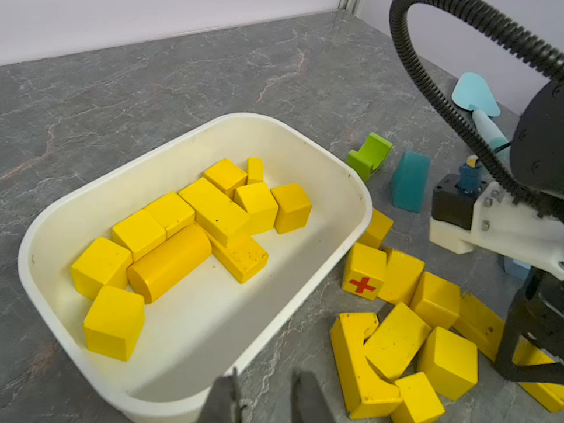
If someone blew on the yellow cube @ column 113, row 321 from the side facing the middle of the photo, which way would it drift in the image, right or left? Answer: left
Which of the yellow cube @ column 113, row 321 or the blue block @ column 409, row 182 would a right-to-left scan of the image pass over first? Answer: the blue block
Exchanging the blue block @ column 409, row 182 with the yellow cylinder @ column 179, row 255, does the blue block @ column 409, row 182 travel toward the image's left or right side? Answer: left
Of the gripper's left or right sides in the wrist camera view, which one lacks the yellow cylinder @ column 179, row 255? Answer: right
